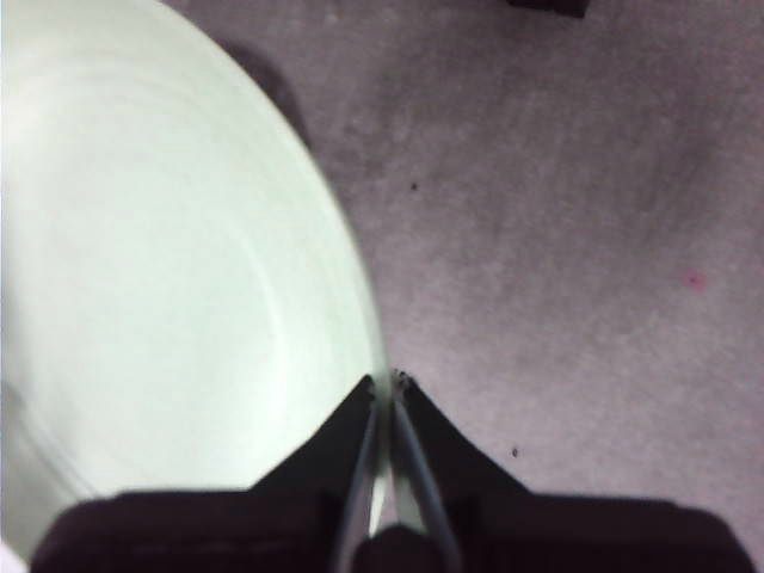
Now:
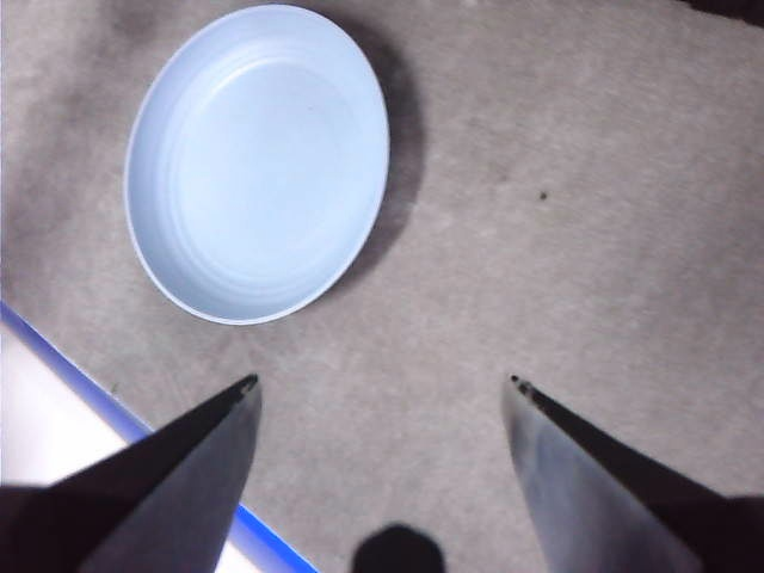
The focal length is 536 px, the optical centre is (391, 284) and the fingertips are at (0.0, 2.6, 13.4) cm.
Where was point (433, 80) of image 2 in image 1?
[311, 93]
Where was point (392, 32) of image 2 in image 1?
[270, 53]
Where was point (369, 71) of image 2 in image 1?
[255, 91]
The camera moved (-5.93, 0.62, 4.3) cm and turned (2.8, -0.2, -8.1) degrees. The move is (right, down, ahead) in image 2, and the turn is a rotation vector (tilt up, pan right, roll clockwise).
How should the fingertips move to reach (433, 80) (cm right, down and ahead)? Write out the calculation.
Match in image 1: (311, 93)
Lens distortion: small
Corrected for the turn = (311, 93) rotated by (-2.8, 0.2, 8.1) degrees = (340, 113)
Shift in x = 340 - 433 = -93 px
Pixels from centre = 340 - 391 = -51 px
Depth = (focal length * move right - pixels from centre * move ahead) / shift = (536 * (-5.93) - (-51) * 4.3) / (-93) = (-3178.48 - (-219.3)) / (-93) = -2959.18 / (-93) = 31.8 cm
Right of the camera = (x - centre x) * depth / focal length = (433 - 391) * 31.8 / 536 = 2.5 cm
Down from the camera = (y - centre y) * depth / focal length = (80 - 284) * 31.8 / 536 = -12.1 cm
From the fingertips = (right, down, depth) - fingertips = (2.5, -12.1, 31.8) - (0.0, 2.6, 13.4) = (2.5, -14.7, 18.4) cm
Between the fingers? no
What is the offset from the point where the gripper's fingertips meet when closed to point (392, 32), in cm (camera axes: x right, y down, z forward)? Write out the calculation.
Match in image 1: (270, 53)
Lens distortion: small
Corrected for the turn = (270, 53) rotated by (-2.8, 0.2, 8.1) degrees = (306, 69)
Shift in x = 306 - 392 = -86 px
Pixels from centre = 306 - 391 = -85 px
Depth = (focal length * move right - pixels from centre * move ahead) / shift = (536 * (-5.93) - (-85) * 4.3) / (-86) = (-3178.48 - (-365.5)) / (-86) = -2812.98 / (-86) = 32.7 cm
Right of the camera = (x - centre x) * depth / focal length = (392 - 391) * 32.7 / 536 = 0.1 cm
Down from the camera = (y - centre y) * depth / focal length = (32 - 284) * 32.7 / 536 = -15.4 cm
From the fingertips = (right, down, depth) - fingertips = (0.1, -15.4, 32.7) - (0.0, 2.6, 13.4) = (0.1, -18.0, 19.3) cm
Between the fingers? no
